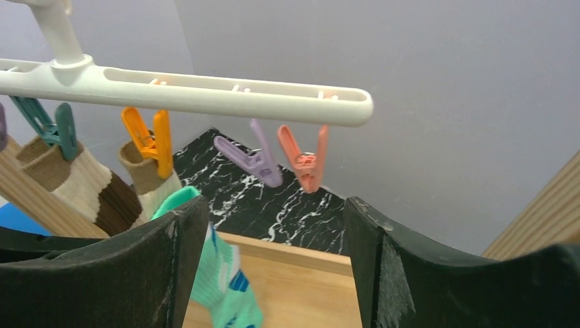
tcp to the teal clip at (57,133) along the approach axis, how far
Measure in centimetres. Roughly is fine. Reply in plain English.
The remaining forward travel before the fingers are even with the teal clip at (57,133) is 9 cm.
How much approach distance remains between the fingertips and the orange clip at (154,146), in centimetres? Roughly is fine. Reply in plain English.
Measured along the approach axis, the fingertips are short of the orange clip at (154,146) by 7 cm.
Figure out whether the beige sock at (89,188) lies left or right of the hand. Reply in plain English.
To reach the beige sock at (89,188), the hand has to go left.
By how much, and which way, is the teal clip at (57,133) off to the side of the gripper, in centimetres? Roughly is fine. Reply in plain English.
The left-right offset of the teal clip at (57,133) with respect to the end effector is 18 cm left.
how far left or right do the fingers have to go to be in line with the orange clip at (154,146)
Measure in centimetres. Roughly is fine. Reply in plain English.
The arm's lateral step to align the jaws with the orange clip at (154,146) is 9 cm left.
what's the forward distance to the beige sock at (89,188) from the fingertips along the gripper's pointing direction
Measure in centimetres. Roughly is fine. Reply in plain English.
Looking down the gripper's axis, the fingertips are behind the beige sock at (89,188) by 9 cm.
